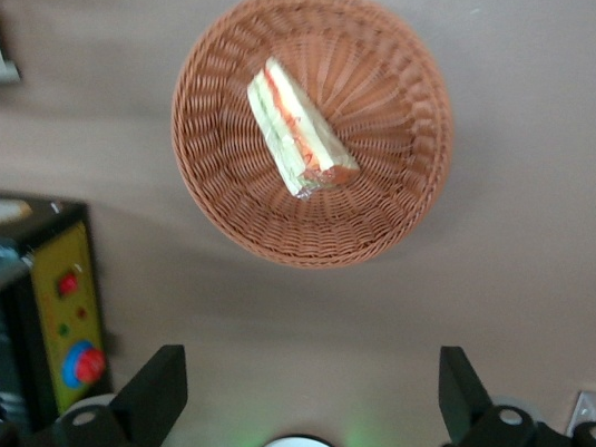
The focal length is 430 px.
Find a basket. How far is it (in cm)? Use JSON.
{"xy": [379, 210], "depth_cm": 51.3}
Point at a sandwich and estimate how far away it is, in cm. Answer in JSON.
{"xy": [299, 142], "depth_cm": 39.8}
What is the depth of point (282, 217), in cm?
52.8
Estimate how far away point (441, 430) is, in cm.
66.2
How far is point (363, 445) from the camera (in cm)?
68.0
